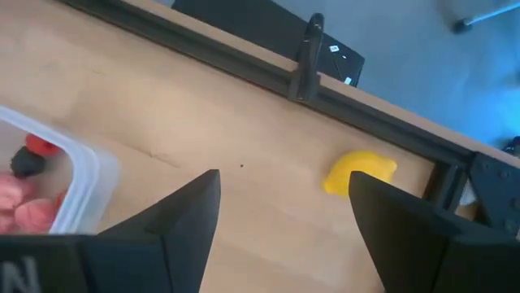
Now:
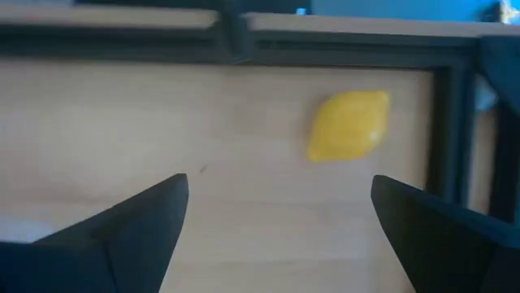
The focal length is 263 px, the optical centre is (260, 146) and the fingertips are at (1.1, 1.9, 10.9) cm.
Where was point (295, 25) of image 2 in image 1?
[345, 91]
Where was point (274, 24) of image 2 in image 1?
[331, 85]
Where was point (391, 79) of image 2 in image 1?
[402, 156]
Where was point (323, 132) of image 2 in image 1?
[340, 173]
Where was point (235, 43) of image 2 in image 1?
[303, 88]
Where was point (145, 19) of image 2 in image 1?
[248, 48]
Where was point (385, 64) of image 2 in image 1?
[401, 143]
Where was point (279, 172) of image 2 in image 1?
[296, 192]
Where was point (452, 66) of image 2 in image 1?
[451, 164]
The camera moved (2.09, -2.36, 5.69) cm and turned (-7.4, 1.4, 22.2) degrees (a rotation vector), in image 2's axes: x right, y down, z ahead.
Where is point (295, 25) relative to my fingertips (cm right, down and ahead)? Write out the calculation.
Same point in image 1: (345, 91)
Lens distortion: small, but there's too little parallax to triangulate reliably
Depth: about 17.7 cm
Right of the camera = (x - centre x) * depth / focal length = (295 - 260) * 17.7 / 263 = 2.4 cm
Down from the camera = (y - centre y) * depth / focal length = (25 - 146) * 17.7 / 263 = -8.1 cm
From the fingertips = (right, down, depth) - fingertips = (2.4, -8.1, 17.7) - (1.1, 1.9, 10.9) = (1.3, -10.0, 6.8) cm
If I closed now, would that point be between the fingertips? no
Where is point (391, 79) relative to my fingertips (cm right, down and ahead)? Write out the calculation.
Same point in image 1: (402, 156)
Lens distortion: small, but there's too little parallax to triangulate reliably
Depth: about 20.2 cm
Right of the camera = (x - centre x) * depth / focal length = (391 - 260) * 20.2 / 263 = 10.1 cm
Down from the camera = (y - centre y) * depth / focal length = (79 - 146) * 20.2 / 263 = -5.1 cm
From the fingertips = (right, down, depth) - fingertips = (10.1, -5.1, 20.2) - (1.1, 1.9, 10.9) = (9.0, -7.0, 9.3) cm
If I closed now, would that point be between the fingertips? no
